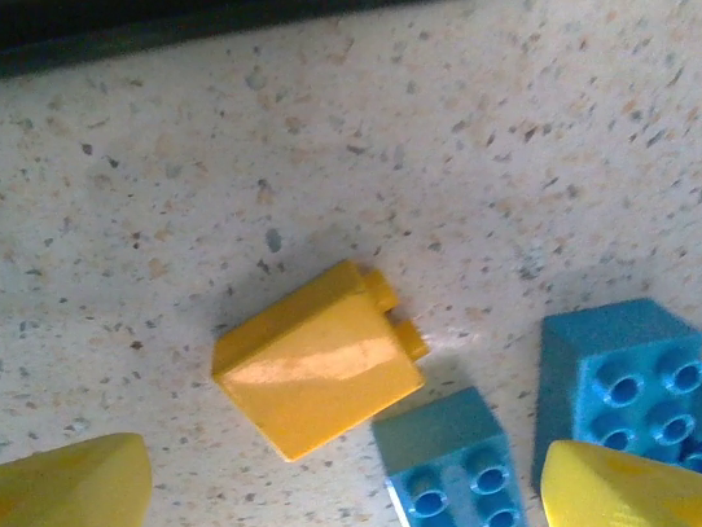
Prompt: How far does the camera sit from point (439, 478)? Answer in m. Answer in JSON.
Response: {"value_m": 0.125}

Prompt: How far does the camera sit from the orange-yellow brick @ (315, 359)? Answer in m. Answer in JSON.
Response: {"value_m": 0.109}

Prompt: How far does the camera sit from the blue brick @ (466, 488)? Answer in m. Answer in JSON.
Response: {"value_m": 0.127}

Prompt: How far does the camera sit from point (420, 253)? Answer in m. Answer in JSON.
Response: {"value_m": 0.121}

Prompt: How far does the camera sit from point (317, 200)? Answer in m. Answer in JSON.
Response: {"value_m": 0.111}

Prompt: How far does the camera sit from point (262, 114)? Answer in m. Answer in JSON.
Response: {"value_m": 0.102}

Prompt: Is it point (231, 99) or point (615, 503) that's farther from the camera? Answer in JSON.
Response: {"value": "point (231, 99)"}

